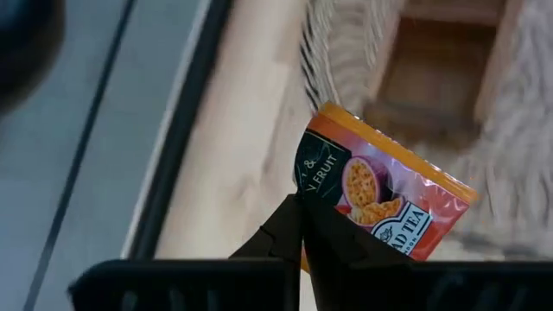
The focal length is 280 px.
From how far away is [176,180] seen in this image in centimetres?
30.7

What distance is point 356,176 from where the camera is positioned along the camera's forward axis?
0.350 feet

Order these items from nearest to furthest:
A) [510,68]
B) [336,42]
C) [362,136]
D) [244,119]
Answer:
[362,136] → [510,68] → [336,42] → [244,119]

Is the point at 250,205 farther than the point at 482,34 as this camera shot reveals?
Yes

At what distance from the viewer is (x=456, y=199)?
105 mm

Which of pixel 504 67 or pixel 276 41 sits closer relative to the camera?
pixel 504 67

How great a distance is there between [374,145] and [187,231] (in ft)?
0.801

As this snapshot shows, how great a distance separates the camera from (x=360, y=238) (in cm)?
6.9

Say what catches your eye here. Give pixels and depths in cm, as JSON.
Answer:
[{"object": "red-orange tea sachet", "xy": [380, 203], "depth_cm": 10.7}]

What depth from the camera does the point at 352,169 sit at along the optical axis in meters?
0.107

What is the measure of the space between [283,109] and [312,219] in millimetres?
208

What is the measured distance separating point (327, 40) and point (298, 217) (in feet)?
0.771

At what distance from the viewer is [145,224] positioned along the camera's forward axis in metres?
0.295

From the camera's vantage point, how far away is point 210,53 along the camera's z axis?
0.311 metres

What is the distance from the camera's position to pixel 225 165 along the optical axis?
11.48 inches

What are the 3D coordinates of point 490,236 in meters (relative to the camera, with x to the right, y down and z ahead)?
(0.156, 0.057, 0.203)

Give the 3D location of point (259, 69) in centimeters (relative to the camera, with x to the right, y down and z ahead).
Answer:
(-2.0, -9.4, 29.7)

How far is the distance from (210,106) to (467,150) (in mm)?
247
